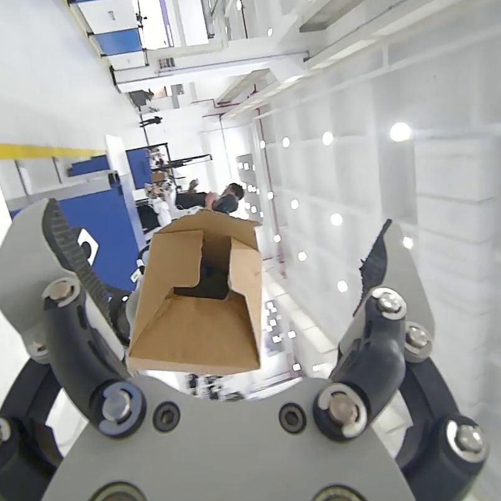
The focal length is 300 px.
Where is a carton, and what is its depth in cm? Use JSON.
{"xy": [194, 335], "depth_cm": 17.6}
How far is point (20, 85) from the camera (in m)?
2.26
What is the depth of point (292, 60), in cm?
578.7
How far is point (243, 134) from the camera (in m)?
7.21
